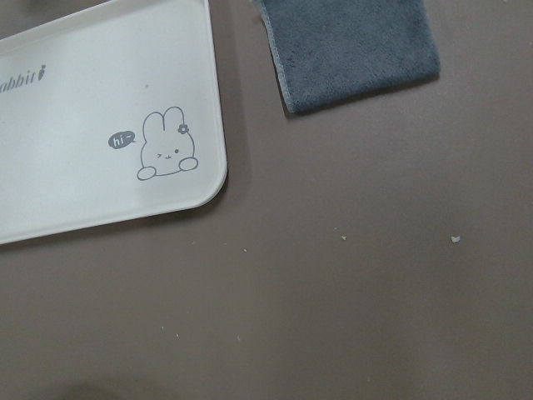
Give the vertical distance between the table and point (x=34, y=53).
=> 0cm
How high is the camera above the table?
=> 30cm
